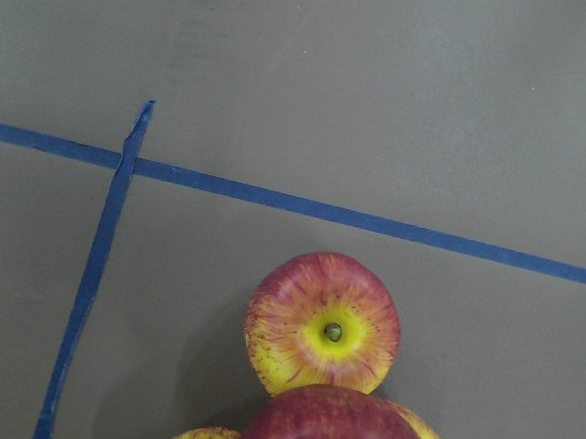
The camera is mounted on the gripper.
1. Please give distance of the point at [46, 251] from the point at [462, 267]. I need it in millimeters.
Somewhere around 235 mm.
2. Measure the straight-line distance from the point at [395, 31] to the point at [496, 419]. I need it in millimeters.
They're about 246 mm apart.
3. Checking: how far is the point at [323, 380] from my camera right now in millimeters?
I'd estimate 178 mm.
